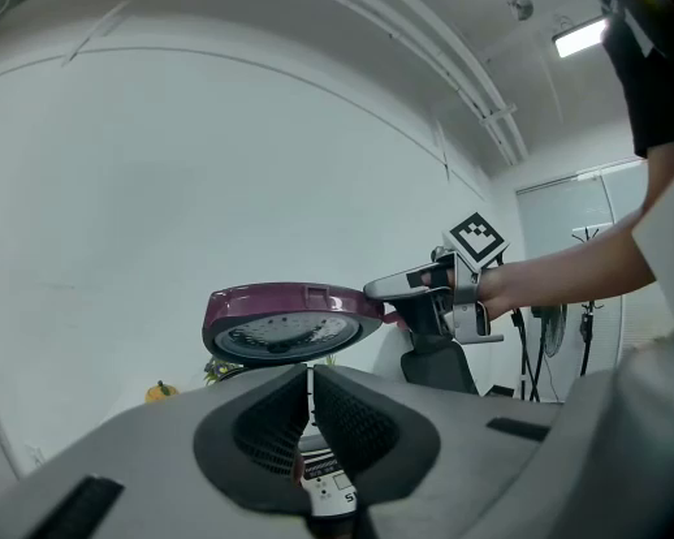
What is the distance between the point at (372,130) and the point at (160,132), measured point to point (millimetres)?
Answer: approx. 1047 millimetres
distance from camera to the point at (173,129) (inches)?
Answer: approx. 18.2 inches
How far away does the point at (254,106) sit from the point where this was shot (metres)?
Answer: approx. 0.634 metres
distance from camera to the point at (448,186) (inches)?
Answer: approx. 56.2 inches
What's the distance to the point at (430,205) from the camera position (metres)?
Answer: approx. 1.224 metres
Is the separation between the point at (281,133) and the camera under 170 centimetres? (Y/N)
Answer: Y
